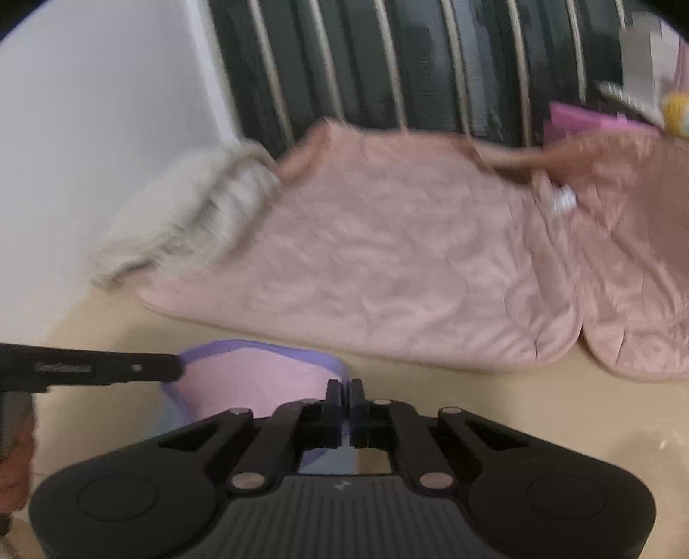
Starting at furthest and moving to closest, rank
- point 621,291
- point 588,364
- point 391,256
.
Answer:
point 391,256
point 621,291
point 588,364

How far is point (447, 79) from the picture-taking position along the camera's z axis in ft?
1.643

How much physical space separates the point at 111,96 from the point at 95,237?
31.3 centimetres

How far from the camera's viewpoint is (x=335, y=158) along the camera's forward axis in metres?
0.610

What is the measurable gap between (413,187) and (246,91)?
22.02 inches

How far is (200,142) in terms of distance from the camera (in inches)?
27.93

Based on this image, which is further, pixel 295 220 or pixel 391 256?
pixel 295 220

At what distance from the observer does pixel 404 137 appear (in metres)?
0.582

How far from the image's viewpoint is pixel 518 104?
0.486m

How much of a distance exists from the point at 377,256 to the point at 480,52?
0.582 meters

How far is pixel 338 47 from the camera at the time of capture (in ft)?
1.668

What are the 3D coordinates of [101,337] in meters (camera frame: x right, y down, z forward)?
(-0.309, 0.032, 0.320)

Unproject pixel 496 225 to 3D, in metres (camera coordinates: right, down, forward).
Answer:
(0.165, -0.094, 0.316)

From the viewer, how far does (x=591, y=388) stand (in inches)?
6.12

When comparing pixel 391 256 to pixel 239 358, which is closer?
pixel 239 358

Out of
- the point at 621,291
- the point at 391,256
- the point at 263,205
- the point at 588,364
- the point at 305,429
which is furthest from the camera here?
the point at 263,205

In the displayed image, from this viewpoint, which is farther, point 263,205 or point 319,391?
point 263,205

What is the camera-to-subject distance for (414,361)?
0.686 feet

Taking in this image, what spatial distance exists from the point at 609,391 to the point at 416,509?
18.7 cm

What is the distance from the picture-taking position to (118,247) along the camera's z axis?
0.396 meters

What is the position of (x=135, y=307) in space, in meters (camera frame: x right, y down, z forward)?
(-0.275, -0.005, 0.356)

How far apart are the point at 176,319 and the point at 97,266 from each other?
0.273 metres

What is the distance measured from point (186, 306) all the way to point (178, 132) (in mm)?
595
